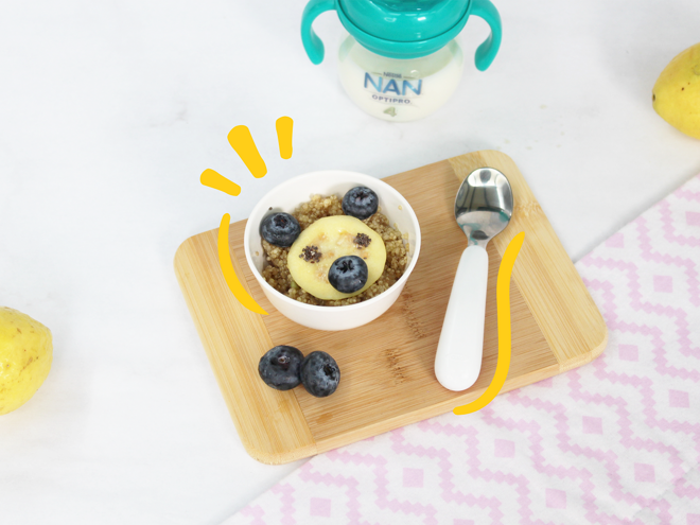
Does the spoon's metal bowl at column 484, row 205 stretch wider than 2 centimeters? Yes.
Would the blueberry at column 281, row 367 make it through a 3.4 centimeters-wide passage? Yes.
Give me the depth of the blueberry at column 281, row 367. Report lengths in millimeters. The distance from the camera to the blueberry at column 281, row 367 is 442 millimeters.
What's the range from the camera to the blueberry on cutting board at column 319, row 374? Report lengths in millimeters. From where the picture was taken, the blueberry on cutting board at column 319, row 374 is about 437 millimeters away.
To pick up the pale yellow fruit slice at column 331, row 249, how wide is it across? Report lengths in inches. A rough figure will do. A gripper closing on the pale yellow fruit slice at column 331, row 249 needs an opening of about 2 inches.
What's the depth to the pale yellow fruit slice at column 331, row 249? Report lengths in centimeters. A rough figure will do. From the lens, the pale yellow fruit slice at column 331, row 249 is about 45 centimeters away.
